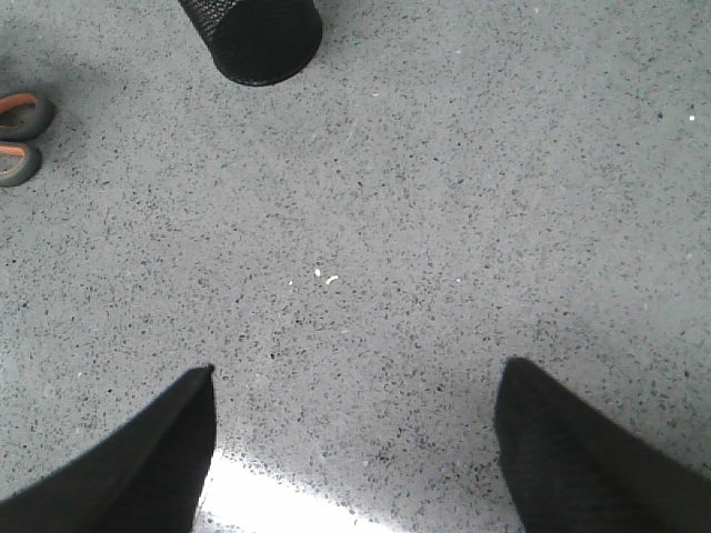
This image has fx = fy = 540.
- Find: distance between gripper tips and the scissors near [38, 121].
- 38.8 cm.
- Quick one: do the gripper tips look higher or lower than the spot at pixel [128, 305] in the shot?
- Lower.
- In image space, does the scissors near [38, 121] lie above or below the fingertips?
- Above.
